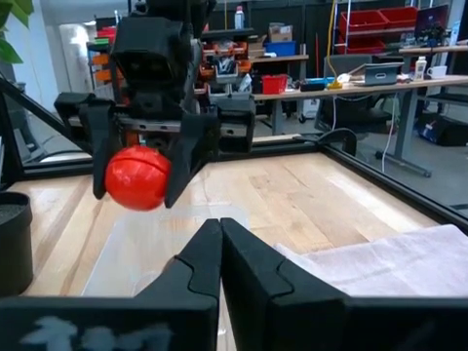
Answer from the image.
Question: How much jaw opening does the red ball require?
Answer: around 48mm

Question: What's the camera's distance to the red ball?
Answer: around 241mm

